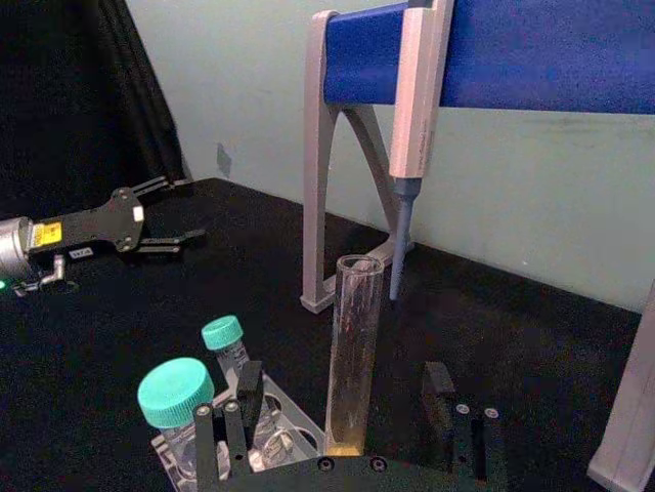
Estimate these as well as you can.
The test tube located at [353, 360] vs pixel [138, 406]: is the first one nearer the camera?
Yes.

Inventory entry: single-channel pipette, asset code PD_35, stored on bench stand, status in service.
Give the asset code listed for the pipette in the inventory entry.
PD_35

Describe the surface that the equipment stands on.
a black tabletop

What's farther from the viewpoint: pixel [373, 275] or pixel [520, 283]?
pixel [520, 283]

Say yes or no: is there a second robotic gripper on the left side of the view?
yes

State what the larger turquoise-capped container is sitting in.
a clear plastic rack

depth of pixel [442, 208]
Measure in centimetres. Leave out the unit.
47.1

